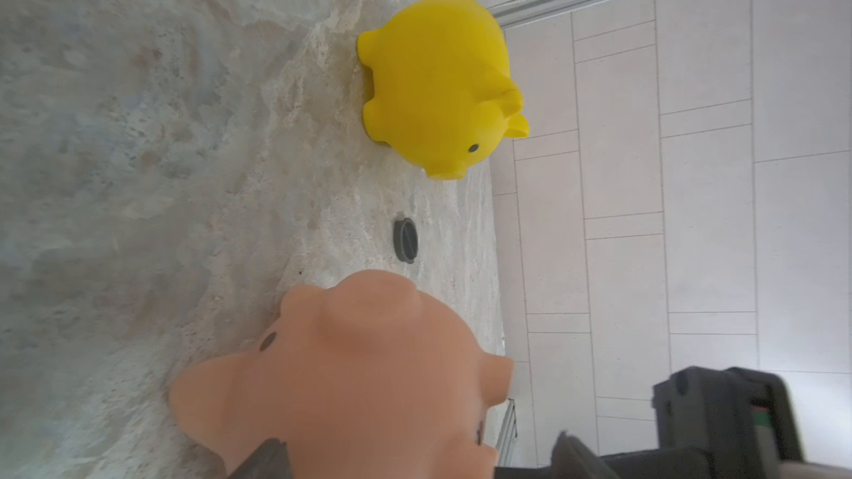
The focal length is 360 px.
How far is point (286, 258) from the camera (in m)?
0.184
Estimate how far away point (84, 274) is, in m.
0.107
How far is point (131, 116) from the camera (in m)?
0.122
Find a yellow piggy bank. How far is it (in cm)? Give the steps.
Position in the image: (445, 106)
Edges: (363, 114), (509, 67)
Apparent span = √((509 - 363)² + (114 - 67)²) = 153 px
Real span ≈ 10.5 cm
Distance = focal length · real span / apparent span = 360 · 10.5 / 153 = 24.7 cm
